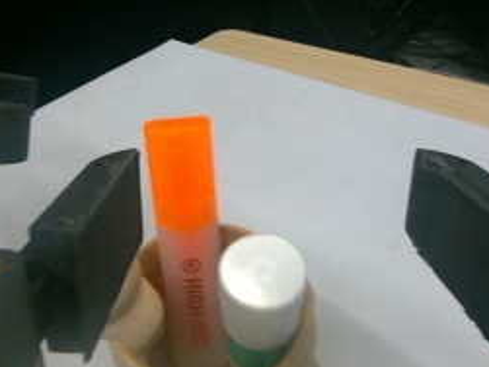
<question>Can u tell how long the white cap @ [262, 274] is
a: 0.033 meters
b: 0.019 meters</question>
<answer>a: 0.033 meters</answer>
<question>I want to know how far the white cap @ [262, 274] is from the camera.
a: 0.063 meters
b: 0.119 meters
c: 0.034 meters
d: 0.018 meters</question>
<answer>b: 0.119 meters</answer>
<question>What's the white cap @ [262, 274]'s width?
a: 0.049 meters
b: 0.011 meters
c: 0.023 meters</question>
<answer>c: 0.023 meters</answer>
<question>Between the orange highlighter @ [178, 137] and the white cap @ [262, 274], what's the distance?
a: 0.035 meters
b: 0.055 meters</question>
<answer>b: 0.055 meters</answer>
